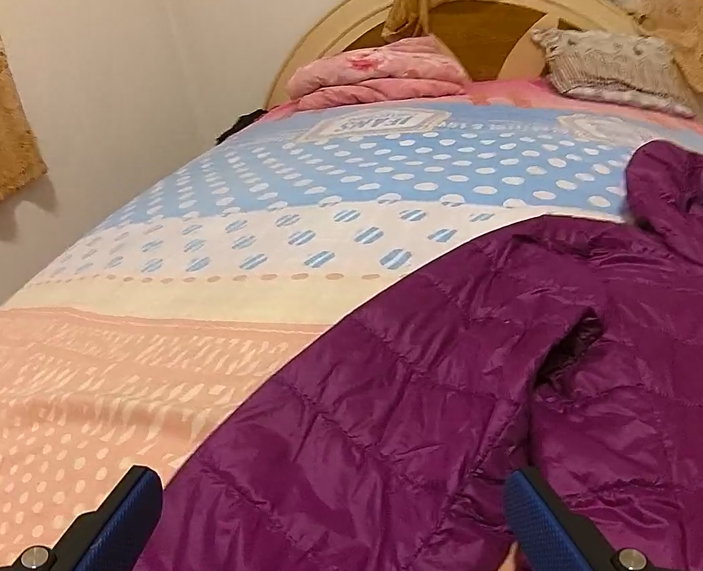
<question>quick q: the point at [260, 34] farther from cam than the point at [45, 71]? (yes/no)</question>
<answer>Yes.</answer>
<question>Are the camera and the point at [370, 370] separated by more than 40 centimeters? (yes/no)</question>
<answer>No.</answer>
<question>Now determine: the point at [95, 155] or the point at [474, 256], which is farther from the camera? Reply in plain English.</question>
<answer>It's the point at [95, 155].</answer>
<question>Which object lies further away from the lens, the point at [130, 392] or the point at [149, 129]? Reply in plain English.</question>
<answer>I'd go with the point at [149, 129].</answer>
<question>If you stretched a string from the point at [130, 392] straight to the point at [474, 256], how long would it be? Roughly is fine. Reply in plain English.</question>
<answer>My estimate is 27 centimeters.</answer>
